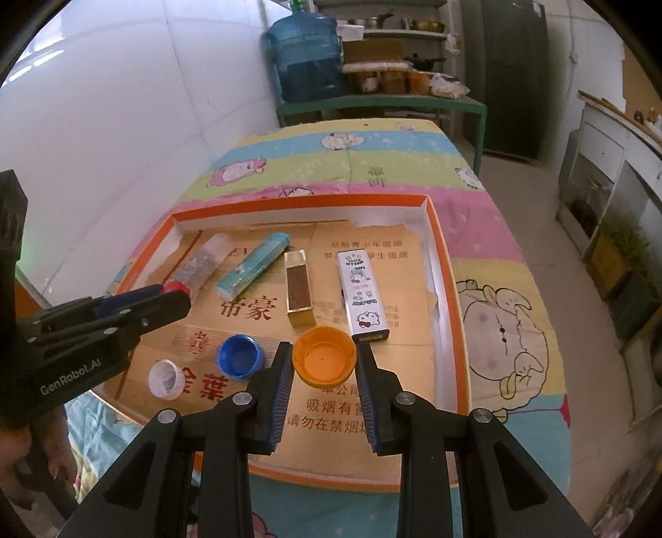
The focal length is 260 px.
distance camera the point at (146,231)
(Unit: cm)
33.4
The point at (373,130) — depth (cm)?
46.2
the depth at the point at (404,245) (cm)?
21.7
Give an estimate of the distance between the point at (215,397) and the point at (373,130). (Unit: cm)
53.7
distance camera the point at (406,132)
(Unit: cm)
43.8
